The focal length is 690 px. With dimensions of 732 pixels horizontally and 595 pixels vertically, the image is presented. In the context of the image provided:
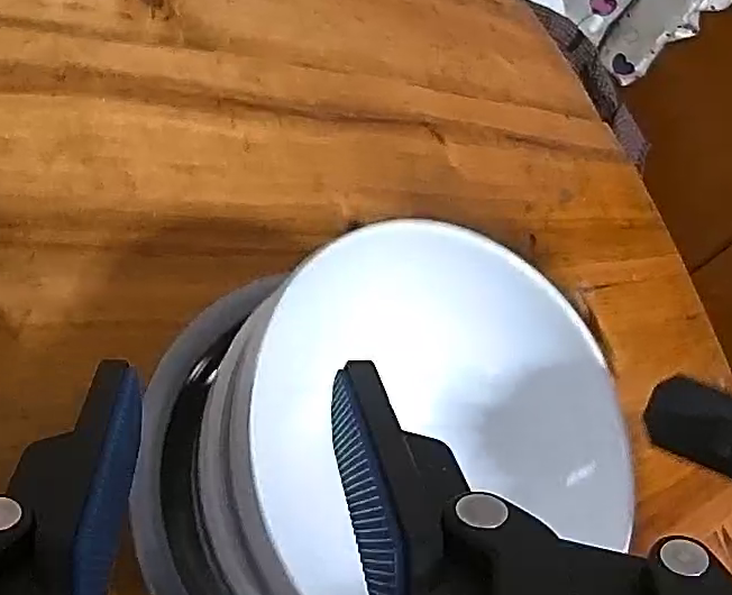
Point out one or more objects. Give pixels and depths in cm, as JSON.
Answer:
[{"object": "table", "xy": [11, 15], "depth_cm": 23.4}]

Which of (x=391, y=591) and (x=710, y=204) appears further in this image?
(x=710, y=204)

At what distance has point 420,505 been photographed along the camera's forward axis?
8.8 cm

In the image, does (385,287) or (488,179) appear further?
(488,179)

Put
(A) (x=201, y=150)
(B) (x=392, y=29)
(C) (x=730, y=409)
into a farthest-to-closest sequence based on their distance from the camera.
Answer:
(B) (x=392, y=29) > (A) (x=201, y=150) > (C) (x=730, y=409)

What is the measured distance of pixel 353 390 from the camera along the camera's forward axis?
0.114 m

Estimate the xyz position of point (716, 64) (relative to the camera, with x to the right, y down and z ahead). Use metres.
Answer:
(0.570, -0.336, 0.944)

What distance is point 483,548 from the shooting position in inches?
3.11

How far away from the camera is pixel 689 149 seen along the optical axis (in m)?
1.009

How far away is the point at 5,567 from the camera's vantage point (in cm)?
7.1

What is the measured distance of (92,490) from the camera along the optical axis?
0.086m

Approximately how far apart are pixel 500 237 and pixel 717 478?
0.187 metres

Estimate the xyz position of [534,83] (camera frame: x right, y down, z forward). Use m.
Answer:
(0.117, -0.138, 0.436)

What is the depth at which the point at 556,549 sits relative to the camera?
0.259 ft

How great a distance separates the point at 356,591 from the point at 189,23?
25.4 cm

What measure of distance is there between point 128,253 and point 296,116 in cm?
11.1

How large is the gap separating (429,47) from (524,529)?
0.349 metres

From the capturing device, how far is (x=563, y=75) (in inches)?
18.47
